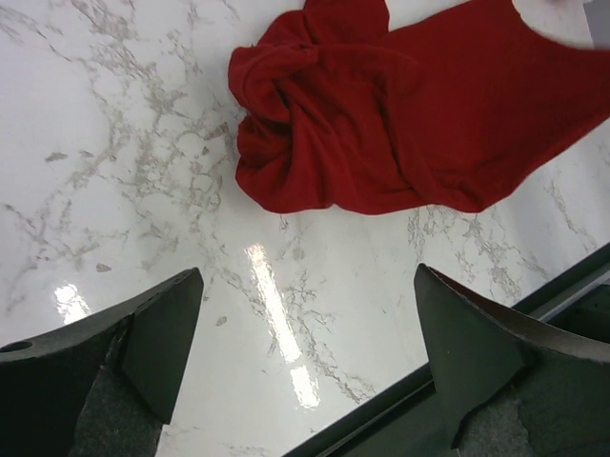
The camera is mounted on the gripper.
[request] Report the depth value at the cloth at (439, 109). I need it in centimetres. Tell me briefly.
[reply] About 40.6 cm.
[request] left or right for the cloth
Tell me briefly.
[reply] I'd say right.
